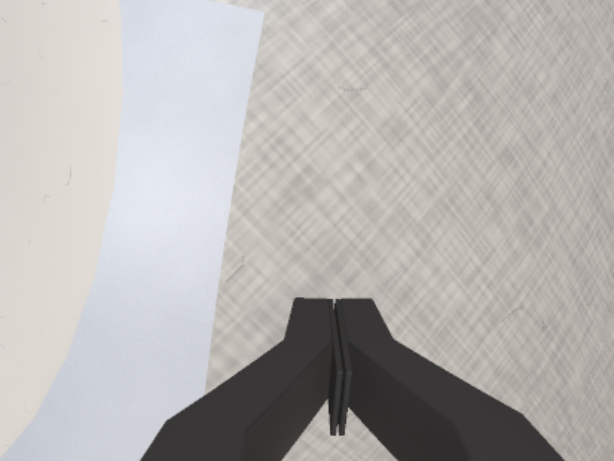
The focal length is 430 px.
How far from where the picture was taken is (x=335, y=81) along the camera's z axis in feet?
0.402

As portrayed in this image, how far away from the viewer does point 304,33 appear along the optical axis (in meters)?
0.119

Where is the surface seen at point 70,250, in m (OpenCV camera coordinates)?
(-0.051, 0.005, 0.083)

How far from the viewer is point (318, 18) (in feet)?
0.395

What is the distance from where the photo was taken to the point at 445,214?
0.445ft

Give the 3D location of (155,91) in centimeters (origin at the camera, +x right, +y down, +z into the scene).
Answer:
(-4.1, -3.7, 10.7)

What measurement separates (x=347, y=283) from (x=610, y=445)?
0.201 metres

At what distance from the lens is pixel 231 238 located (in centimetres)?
11.6

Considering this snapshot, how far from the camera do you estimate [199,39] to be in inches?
4.32

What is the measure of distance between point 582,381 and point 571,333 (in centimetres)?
3.0

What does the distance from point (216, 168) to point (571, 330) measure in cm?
15.9

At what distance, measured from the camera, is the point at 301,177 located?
0.121 metres

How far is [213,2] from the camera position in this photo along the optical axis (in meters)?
0.110

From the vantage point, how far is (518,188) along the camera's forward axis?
0.477 ft

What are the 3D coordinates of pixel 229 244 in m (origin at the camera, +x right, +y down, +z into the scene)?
(-0.021, 0.004, 0.115)
